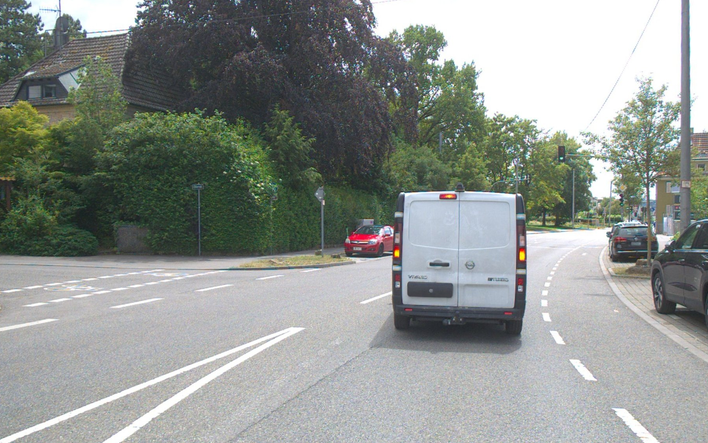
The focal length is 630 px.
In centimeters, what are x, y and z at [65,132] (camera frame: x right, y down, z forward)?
(-1310, -386, 2895)

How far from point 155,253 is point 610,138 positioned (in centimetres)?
1760

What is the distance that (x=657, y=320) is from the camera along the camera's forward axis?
33.9ft

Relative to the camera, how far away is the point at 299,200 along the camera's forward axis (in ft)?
101

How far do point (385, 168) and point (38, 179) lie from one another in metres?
24.0

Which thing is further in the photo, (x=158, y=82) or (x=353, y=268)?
(x=158, y=82)

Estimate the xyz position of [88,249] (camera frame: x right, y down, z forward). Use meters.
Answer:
(-10.03, 1.01, 24.06)

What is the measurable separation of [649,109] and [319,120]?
15.6 m

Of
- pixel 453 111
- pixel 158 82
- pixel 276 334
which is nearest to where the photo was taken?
pixel 276 334

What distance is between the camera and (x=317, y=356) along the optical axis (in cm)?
720

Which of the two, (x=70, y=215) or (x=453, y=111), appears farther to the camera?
(x=453, y=111)

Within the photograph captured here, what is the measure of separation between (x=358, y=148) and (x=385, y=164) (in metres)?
11.6

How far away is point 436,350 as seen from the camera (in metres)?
7.75

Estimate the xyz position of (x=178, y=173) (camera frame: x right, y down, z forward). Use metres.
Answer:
(-7.11, -1.84, 25.71)

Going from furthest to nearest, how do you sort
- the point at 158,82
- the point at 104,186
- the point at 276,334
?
the point at 158,82 → the point at 104,186 → the point at 276,334

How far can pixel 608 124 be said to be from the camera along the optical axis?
20.1 metres

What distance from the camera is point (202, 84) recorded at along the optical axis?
33314 mm

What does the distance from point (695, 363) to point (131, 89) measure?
1239 inches

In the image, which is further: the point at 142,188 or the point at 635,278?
the point at 142,188

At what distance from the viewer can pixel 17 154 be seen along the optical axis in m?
26.3

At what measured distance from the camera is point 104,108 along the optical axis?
2881cm

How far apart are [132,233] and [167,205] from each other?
171 centimetres

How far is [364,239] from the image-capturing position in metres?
28.8
